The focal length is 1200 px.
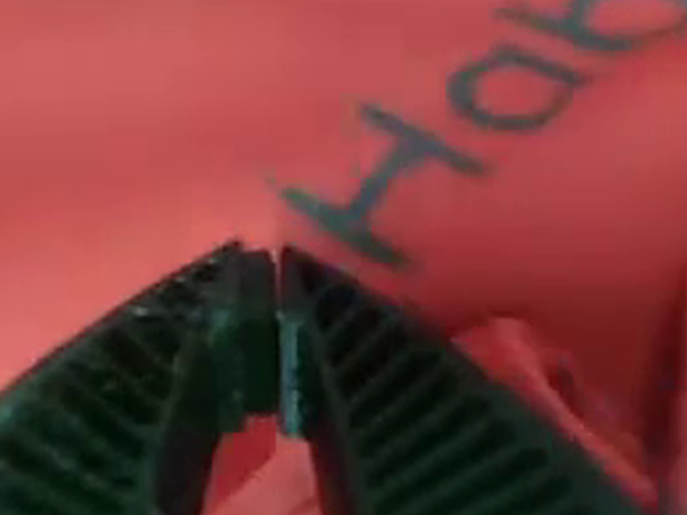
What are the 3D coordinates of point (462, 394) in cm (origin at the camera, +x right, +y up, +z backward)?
(1.1, -1.2, -10.9)

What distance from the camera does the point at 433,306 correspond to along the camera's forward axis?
14.0 cm

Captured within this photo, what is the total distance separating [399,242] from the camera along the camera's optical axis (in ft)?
0.447

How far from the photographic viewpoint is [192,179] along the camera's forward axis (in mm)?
134

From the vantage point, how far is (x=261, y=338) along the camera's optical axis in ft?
0.414

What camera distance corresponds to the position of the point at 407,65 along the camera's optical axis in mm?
125

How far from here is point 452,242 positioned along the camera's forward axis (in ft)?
0.445

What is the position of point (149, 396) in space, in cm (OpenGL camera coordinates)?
(-1.7, -1.2, -10.9)

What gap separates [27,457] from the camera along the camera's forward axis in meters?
0.100

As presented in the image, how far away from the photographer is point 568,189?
0.131m

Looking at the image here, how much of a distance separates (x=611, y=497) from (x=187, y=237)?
0.060 metres

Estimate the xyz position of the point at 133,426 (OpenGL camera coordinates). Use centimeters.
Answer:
(-1.8, -1.4, -10.5)

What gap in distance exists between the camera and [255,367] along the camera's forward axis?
5.03 inches

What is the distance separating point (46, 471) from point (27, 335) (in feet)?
0.152
